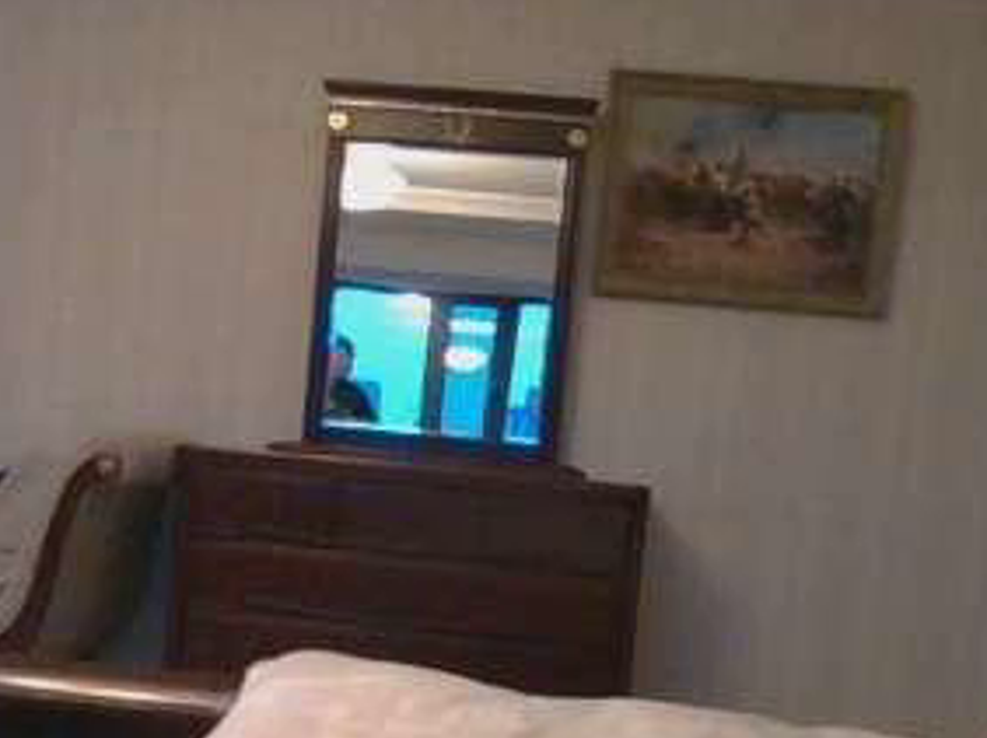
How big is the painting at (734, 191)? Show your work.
True span: about 76.7 cm
Opposite edges: (605, 180), (898, 205)
Span in the image = sqrt((898 - 605)^2 + (205 - 180)^2) = 294 px
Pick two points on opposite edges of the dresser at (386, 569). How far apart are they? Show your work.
True span: about 108.9 cm
Opposite edges: (177, 555), (638, 586)
Span in the image = sqrt((638 - 177)^2 + (586 - 555)^2) = 462 px
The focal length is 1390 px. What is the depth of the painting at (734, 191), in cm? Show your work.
Depth = focal length * true span / span in the image = 1390 * 76.7 / 294 = 362.6 cm
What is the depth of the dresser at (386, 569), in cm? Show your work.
Depth = focal length * true span / span in the image = 1390 * 108.9 / 462 = 327.6 cm
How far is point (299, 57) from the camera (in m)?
3.640
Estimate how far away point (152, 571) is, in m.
3.616
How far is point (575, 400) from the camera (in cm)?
366.7
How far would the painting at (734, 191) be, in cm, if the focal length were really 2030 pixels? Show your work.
Depth = focal length * true span / span in the image = 2030 * 76.7 / 294 = 529.6 cm
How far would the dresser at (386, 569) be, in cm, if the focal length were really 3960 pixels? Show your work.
Depth = focal length * true span / span in the image = 3960 * 108.9 / 462 = 933.4 cm
